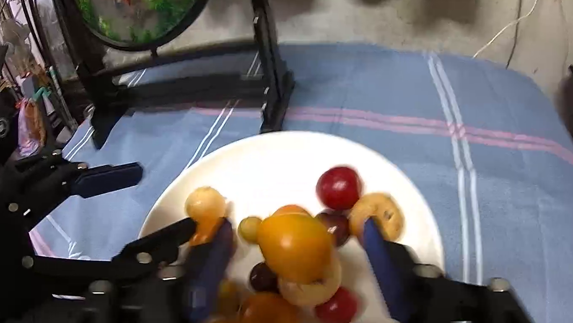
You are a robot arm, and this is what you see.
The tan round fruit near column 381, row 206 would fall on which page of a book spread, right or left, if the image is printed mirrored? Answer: Left
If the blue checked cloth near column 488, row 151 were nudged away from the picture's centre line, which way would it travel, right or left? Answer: Right
